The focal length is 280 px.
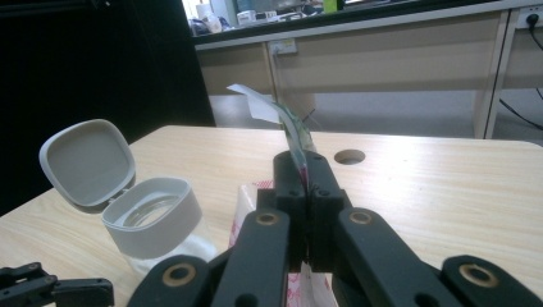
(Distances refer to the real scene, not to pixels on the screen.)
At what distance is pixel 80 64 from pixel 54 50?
3.72 inches

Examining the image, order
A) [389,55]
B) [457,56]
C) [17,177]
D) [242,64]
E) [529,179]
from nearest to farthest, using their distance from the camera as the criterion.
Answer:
[529,179]
[17,177]
[457,56]
[389,55]
[242,64]

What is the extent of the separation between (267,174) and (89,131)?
263 mm

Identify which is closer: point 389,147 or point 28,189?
point 389,147

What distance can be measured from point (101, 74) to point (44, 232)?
3.349ft

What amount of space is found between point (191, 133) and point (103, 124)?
0.413 meters

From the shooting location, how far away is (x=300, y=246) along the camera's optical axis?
81 mm

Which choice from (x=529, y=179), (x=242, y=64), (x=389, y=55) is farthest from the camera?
(x=242, y=64)

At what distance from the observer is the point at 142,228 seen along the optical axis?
0.227 m

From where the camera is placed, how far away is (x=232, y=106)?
257.4cm

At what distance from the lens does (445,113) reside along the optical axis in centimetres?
192.1

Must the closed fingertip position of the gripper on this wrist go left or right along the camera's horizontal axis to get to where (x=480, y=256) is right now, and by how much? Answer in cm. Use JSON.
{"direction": "right", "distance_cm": 18.9}

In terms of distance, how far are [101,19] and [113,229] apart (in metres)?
1.348

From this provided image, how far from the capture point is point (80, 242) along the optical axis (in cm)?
39.6

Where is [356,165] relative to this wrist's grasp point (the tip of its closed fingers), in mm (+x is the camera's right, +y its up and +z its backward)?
(123, -12, -318)

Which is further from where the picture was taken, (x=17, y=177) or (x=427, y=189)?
(x=17, y=177)

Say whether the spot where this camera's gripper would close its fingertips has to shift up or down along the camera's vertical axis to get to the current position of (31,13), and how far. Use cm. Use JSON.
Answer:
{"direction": "up", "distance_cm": 52.3}

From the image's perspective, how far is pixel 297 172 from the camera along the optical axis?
9.3 cm

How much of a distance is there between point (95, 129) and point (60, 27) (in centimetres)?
118.2

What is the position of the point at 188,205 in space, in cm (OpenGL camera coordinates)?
(-7.6, -4.8, -25.9)

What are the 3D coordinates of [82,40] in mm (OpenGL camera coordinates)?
(-798, 481, -1170)

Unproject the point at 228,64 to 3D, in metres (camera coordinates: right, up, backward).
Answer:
(-0.298, 0.626, -1.954)

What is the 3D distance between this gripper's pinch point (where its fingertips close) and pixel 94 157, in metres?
0.238

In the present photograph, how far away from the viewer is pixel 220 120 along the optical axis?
8.358 feet

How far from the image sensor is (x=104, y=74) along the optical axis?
4.098 feet

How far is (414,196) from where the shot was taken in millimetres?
347

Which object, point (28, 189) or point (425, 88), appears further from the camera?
point (425, 88)
